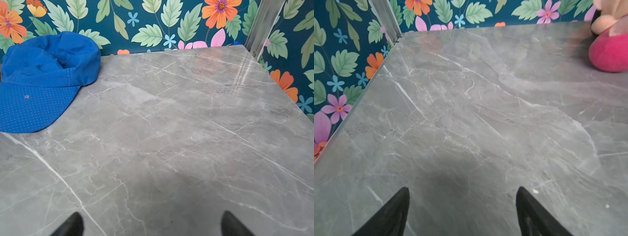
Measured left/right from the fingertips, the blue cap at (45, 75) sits 0.17 m left.
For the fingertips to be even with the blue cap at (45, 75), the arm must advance 0.22 m.
